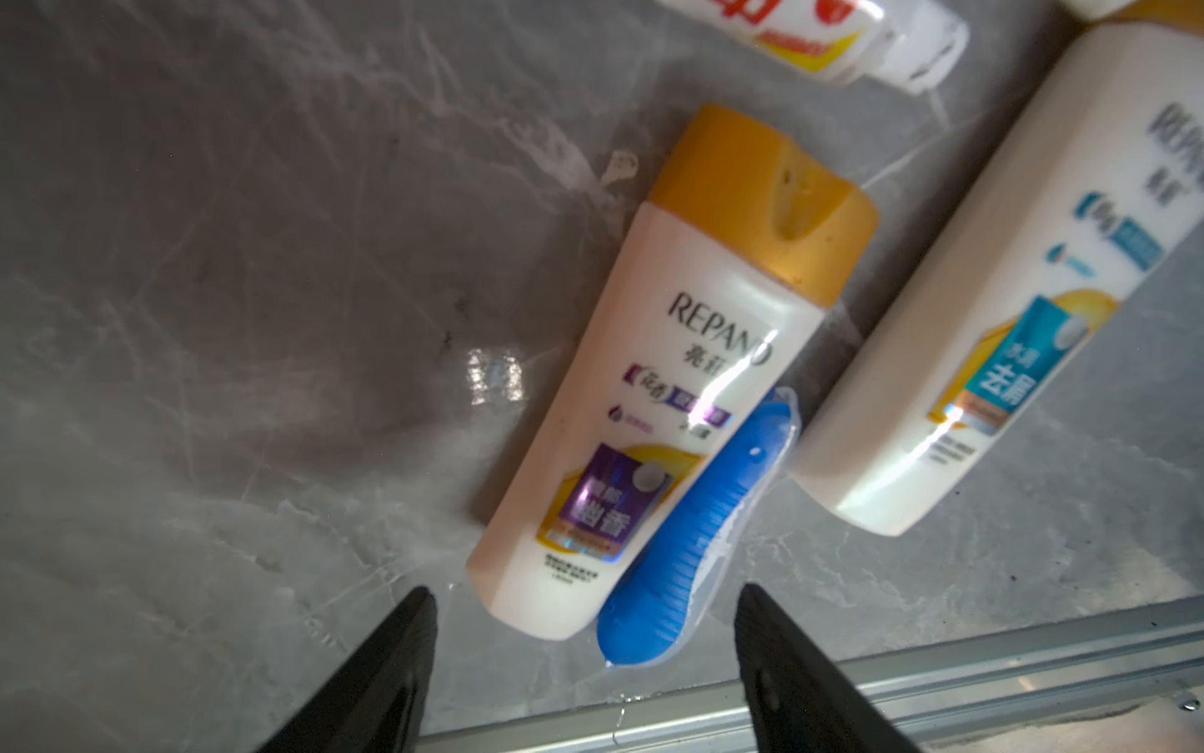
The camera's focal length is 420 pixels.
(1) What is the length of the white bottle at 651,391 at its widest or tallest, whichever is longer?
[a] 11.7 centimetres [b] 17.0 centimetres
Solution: [a] 11.7 centimetres
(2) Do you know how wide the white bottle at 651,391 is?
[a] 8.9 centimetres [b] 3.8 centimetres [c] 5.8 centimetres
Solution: [b] 3.8 centimetres
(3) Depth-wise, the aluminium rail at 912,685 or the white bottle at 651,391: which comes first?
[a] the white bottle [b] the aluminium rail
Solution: [a] the white bottle
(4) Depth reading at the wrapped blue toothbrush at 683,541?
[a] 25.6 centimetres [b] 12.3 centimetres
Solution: [b] 12.3 centimetres
